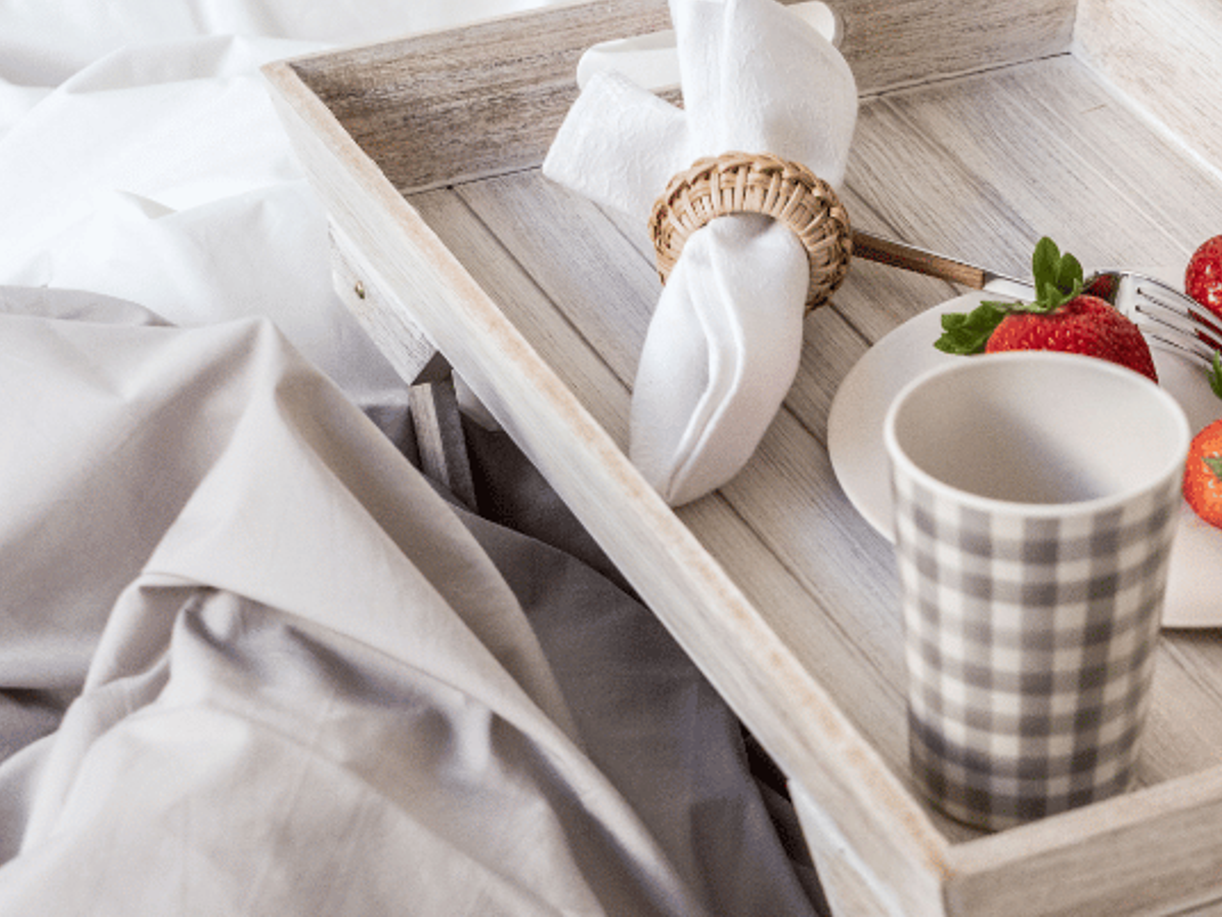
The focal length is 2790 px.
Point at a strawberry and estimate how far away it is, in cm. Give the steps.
Pixel: (1052, 320)
Opposite edges: (944, 315), (1141, 331)
Size in pixels = √((1141 - 944)² + (331 - 315)²) = 198 px
True size ≈ 6.2 cm
Distance = focal length × true size / size in pixels = 2790 × 6.2 / 198 = 87.4 cm
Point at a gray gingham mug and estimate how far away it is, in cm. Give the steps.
Pixel: (1031, 575)
Opposite edges: (1013, 822), (1045, 352)
Size in pixels = √((1045 - 1013)² + (822 - 352)²) = 471 px
True size ≈ 12.2 cm
Distance = focal length × true size / size in pixels = 2790 × 12.2 / 471 = 72.3 cm
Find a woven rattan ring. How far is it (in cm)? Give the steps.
Pixel: (762, 199)
Opposite edges: (660, 195), (849, 231)
Size in pixels = √((849 - 660)² + (231 - 195)²) = 192 px
True size ≈ 6.4 cm
Distance = focal length × true size / size in pixels = 2790 × 6.4 / 192 = 93.0 cm
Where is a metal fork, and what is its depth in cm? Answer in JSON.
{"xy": [1106, 286], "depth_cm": 94.0}
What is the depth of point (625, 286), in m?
0.983
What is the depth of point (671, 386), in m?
0.886
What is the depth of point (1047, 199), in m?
1.032
